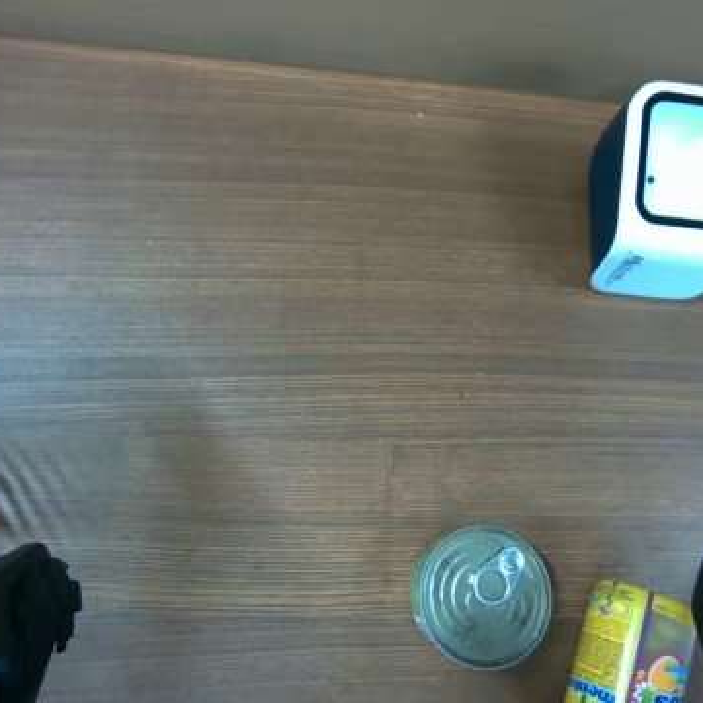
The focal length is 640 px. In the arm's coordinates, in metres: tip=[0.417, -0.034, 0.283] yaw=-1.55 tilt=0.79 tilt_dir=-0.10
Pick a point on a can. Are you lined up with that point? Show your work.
Can: at (481, 586)
Spot straight below the gripper: (315, 570)
Gap right in the image ≈ 0.091 m
Gap up in the image ≈ -0.009 m
Image right, in the arm's axes = (cos(yaw), sin(yaw)) = (cos(-1.55), sin(-1.55)) = (0.021, -1.000)
Image up, in the arm's axes = (-sin(yaw), cos(yaw)) = (1.000, 0.021)
Move = gap right × image right + gap up × image up = 0.091 × (0.021, -1.000) + (-0.009) × (1.000, 0.021) = (-0.007, -0.091) m
New position = tip + move = (0.417, -0.034) + (-0.007, -0.091) = (0.410, -0.125) m
Distance to move = √((-0.007)² + (-0.091)²) = 0.091 m
Lined up (within 0.02 m)? 0.091 ≥ 0.02, so no
